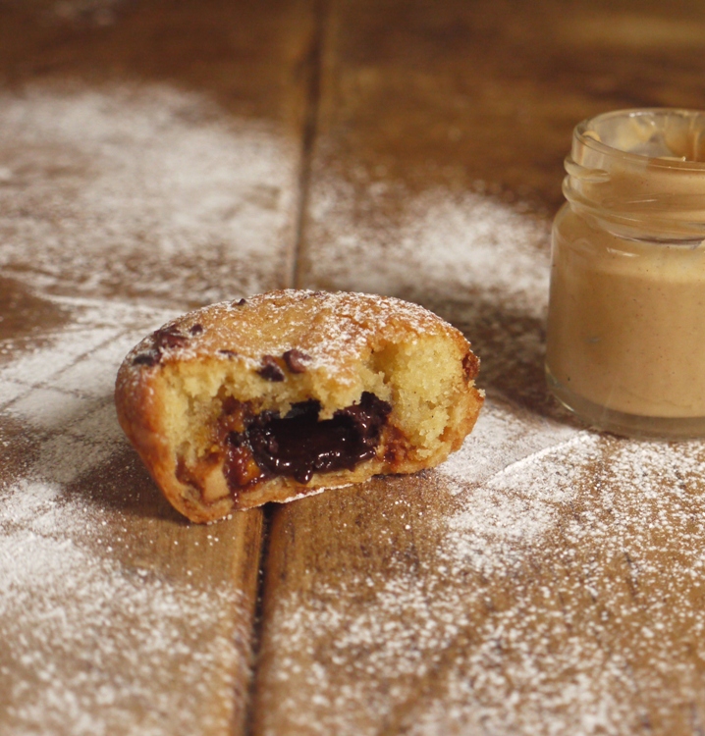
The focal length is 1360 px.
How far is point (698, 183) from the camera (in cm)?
26.1
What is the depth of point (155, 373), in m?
0.25
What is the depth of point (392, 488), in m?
0.26
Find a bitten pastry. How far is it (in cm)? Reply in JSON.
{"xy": [295, 398], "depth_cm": 25.4}
